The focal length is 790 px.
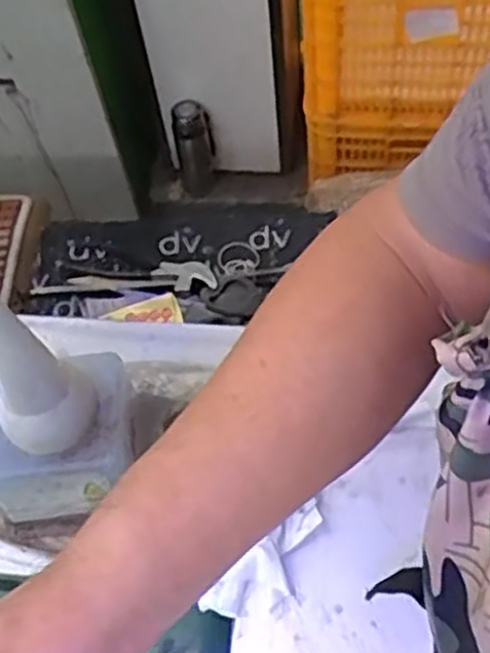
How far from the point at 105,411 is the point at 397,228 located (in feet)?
1.00

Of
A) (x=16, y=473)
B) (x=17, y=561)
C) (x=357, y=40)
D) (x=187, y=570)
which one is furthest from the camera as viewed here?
(x=357, y=40)

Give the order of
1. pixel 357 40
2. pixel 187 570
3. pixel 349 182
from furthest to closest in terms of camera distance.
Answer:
pixel 357 40 > pixel 349 182 > pixel 187 570

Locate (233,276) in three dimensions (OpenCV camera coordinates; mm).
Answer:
(-13, -58, 933)

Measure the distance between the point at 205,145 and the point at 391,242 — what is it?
1.26 meters

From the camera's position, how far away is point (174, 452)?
34.8cm

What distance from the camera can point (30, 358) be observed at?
531mm

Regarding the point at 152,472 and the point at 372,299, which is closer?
the point at 152,472

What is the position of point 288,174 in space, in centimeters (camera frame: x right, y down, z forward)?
(9.7, -33.8, 175.8)

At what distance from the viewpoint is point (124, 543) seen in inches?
12.47

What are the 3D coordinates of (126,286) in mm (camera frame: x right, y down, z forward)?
(-136, -46, 927)

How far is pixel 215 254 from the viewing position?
955mm

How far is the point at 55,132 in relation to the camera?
1526mm

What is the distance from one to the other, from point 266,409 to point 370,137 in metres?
1.16

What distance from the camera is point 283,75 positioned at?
1.63 metres

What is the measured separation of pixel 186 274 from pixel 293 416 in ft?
1.92

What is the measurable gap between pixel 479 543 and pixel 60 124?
134.7 cm

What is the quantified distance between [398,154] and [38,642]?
4.280 feet

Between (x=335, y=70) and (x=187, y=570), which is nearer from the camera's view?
(x=187, y=570)

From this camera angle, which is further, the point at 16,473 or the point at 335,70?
the point at 335,70

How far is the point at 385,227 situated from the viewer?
39.1 centimetres

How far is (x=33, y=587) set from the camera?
30.6 cm

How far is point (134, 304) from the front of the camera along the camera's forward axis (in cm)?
88.7
